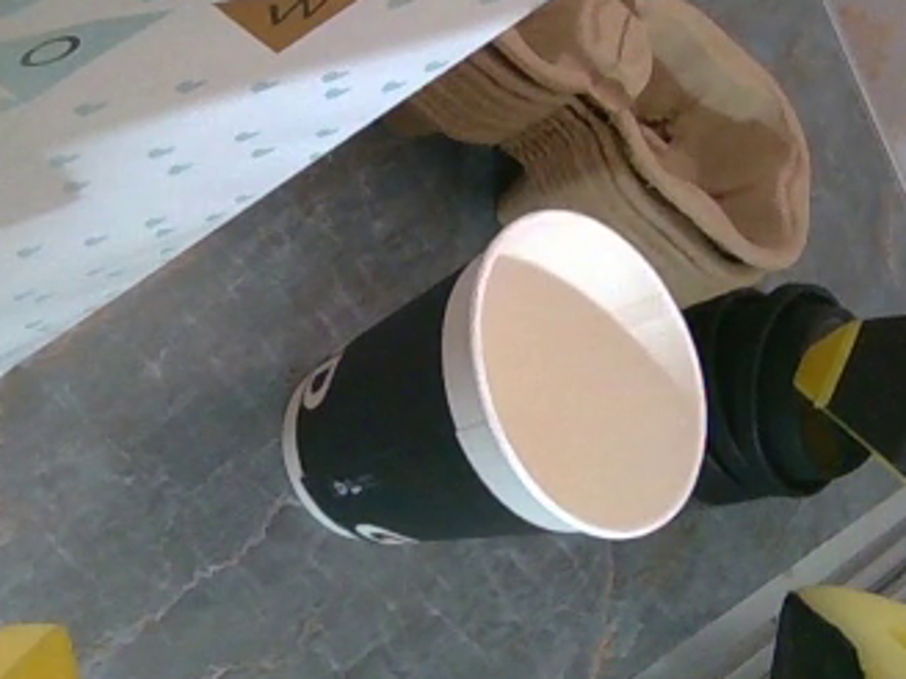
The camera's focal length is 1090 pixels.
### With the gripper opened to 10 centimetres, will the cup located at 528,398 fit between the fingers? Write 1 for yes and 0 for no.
1

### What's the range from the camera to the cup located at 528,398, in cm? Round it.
Roughly 27 centimetres.

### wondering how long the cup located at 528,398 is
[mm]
It measures roughly 120 millimetres.

